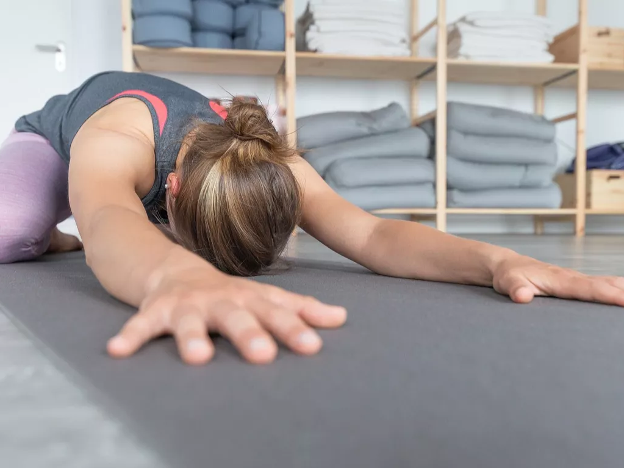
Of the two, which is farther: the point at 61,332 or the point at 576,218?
the point at 576,218

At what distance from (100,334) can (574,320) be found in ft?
1.54

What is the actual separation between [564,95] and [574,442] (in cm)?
327

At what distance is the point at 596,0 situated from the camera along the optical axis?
10.6ft

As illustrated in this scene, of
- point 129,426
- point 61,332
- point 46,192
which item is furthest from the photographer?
point 46,192

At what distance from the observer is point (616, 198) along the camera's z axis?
2854mm

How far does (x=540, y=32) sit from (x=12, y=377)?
284 cm

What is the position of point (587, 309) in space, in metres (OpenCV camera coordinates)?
(0.31, 0.09, 0.67)

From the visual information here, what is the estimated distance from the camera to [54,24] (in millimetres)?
2865

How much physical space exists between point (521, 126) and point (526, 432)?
2647 millimetres

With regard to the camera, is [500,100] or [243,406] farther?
[500,100]

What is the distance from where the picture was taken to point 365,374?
407 millimetres

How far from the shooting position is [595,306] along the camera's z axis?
687 mm

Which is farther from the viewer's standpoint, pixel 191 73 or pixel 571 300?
pixel 191 73

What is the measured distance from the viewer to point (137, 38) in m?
2.33

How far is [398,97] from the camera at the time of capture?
3.02m

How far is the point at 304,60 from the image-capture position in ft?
8.60

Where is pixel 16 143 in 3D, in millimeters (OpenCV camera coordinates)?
(-706, -217, 1374)

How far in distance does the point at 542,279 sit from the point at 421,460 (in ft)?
1.67

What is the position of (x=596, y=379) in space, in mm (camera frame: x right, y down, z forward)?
(200, 102, 411)

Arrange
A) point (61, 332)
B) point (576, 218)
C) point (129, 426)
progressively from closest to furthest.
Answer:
point (129, 426) → point (61, 332) → point (576, 218)

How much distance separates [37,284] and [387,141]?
204 cm

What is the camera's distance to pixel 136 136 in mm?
848
